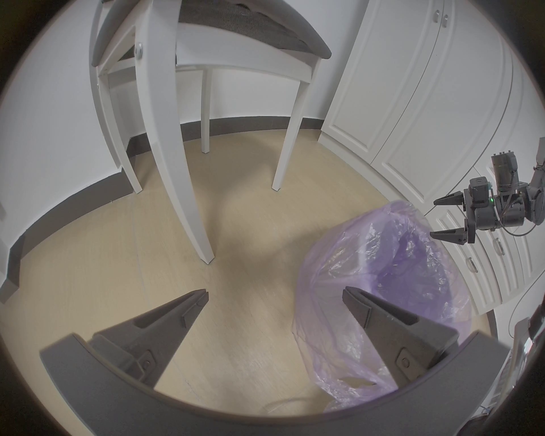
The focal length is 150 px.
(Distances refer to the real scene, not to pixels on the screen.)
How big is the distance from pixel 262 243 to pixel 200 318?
0.233 m

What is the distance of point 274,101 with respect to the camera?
28.86 inches

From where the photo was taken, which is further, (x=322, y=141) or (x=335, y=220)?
(x=322, y=141)

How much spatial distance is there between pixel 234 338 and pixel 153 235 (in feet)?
1.069

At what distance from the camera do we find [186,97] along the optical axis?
475 millimetres

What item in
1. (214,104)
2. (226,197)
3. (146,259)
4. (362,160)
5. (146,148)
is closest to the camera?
(146,259)

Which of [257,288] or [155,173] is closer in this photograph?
[257,288]

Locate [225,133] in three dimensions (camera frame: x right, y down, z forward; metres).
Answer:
(-0.260, -0.477, 0.729)

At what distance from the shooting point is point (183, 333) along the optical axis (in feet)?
0.203

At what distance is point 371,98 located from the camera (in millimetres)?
520

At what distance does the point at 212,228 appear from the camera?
0.383 m

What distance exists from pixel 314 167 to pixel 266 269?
56.2 centimetres

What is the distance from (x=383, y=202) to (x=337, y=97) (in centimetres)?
65.8

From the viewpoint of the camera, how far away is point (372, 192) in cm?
69.4

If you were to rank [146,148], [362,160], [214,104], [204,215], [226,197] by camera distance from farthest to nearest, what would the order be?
1. [362,160]
2. [214,104]
3. [146,148]
4. [226,197]
5. [204,215]

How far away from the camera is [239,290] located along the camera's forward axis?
0.999ft

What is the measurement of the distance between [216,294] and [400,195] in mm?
914

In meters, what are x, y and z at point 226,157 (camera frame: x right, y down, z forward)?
(-0.194, -0.263, 0.591)

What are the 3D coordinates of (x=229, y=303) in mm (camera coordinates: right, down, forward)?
(-92, 181, 284)

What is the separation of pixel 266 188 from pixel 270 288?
1.101ft

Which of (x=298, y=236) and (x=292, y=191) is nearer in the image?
(x=298, y=236)

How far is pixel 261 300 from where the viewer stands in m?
0.301

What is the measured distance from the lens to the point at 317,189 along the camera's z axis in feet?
1.916
